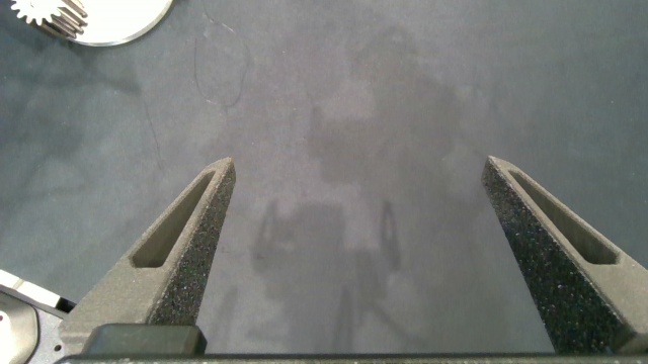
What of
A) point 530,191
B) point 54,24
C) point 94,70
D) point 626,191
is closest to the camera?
point 530,191

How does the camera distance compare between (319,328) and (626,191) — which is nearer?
(319,328)

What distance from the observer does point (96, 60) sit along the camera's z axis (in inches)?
11.44

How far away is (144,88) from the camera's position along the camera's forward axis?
29.1 centimetres

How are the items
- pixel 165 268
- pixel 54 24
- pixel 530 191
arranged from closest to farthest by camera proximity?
1. pixel 165 268
2. pixel 530 191
3. pixel 54 24

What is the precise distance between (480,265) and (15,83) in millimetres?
444

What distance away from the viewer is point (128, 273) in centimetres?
7.5

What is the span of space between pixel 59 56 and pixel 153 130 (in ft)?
0.349

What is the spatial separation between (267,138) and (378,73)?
0.118 meters

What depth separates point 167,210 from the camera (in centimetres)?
10.0

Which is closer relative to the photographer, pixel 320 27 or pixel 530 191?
pixel 530 191

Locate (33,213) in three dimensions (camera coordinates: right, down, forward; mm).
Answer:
(-255, 27, 283)

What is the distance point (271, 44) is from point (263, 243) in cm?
18.0

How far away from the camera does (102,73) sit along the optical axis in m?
0.290

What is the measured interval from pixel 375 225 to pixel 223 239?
0.444 ft

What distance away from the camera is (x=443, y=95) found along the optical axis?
1.005ft

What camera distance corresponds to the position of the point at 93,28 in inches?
11.17

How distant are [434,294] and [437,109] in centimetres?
17.0

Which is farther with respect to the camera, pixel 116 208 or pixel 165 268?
pixel 116 208

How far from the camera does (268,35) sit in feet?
0.983

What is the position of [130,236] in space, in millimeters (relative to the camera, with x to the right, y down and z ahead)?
(-174, 47, 286)

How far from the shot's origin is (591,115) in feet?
1.030

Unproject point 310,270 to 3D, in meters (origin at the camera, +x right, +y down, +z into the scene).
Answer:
(-0.016, 0.078, 0.292)
